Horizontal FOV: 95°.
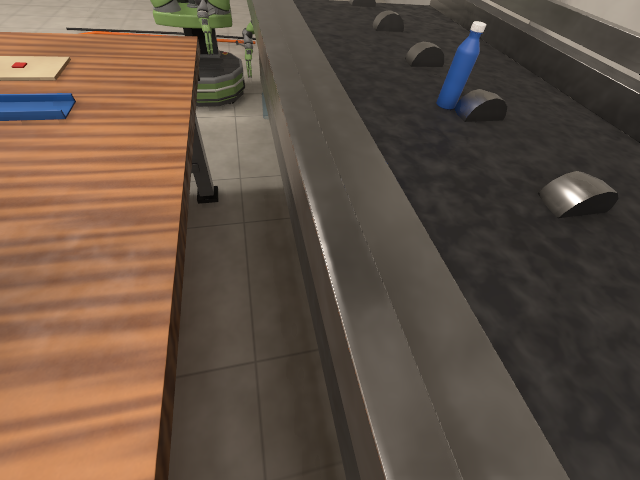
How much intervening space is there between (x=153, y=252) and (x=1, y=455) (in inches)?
13.86

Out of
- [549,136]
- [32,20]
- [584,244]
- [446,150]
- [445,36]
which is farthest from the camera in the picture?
[32,20]

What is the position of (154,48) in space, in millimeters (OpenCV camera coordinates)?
(-712, -824, 1272)

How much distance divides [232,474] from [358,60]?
5.078 ft

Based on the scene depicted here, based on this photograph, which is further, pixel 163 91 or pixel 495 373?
pixel 163 91

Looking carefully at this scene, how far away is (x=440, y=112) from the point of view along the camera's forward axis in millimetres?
912

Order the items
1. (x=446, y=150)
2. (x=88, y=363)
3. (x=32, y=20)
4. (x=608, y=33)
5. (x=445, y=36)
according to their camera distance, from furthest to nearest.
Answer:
(x=32, y=20) → (x=445, y=36) → (x=608, y=33) → (x=446, y=150) → (x=88, y=363)

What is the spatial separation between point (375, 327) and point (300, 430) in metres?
1.071

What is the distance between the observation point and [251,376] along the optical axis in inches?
47.37

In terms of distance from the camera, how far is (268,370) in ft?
4.013

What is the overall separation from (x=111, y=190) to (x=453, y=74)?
38.26 inches

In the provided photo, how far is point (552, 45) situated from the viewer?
1.122 metres

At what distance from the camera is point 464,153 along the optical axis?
0.777m

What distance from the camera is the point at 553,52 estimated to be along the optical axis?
1.111m

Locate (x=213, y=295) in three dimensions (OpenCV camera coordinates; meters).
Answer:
(-0.510, 0.266, 1.414)

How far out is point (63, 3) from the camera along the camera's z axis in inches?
150.19

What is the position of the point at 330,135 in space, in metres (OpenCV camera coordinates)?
(0.021, -0.209, 0.592)

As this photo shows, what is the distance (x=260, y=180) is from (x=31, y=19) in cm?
387.0

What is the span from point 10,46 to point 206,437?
1.684m

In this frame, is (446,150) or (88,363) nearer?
(88,363)

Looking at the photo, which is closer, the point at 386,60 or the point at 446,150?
the point at 446,150

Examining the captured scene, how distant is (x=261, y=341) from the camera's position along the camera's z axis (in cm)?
129.6

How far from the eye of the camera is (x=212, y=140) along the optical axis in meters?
2.207
